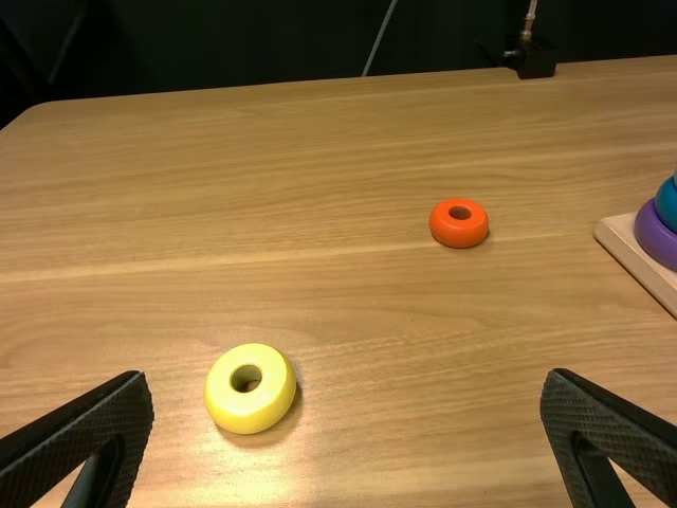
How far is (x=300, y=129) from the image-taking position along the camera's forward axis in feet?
1.530

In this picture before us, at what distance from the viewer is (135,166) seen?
1.398ft

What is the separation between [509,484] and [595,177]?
291 millimetres

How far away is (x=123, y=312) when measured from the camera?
28.1 cm

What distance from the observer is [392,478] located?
19.4cm

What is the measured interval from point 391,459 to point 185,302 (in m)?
0.170

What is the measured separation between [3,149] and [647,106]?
0.737 metres

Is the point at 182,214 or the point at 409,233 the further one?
the point at 182,214

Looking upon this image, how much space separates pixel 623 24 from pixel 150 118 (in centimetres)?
71.3

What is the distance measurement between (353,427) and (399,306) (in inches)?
3.37

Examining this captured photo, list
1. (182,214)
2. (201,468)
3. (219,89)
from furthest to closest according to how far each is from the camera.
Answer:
1. (219,89)
2. (182,214)
3. (201,468)

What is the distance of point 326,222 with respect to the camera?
0.340 m

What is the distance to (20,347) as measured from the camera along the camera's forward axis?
0.264 metres

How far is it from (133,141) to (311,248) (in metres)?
0.289

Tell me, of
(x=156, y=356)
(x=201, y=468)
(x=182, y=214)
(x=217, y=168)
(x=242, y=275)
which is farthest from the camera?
(x=217, y=168)

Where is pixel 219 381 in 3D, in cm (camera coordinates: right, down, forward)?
(-6.4, 6.7, 21.5)

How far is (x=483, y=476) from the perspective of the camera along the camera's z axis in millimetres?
192

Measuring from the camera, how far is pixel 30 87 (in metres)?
0.576

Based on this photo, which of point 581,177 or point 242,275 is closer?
point 242,275

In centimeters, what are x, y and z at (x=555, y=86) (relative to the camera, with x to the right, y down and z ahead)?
(26.9, -20.9, 51.7)

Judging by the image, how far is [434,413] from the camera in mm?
217

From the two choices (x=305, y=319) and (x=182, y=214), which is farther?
(x=182, y=214)

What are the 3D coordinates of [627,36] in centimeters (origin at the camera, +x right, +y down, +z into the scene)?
(45.2, -34.1, 64.9)
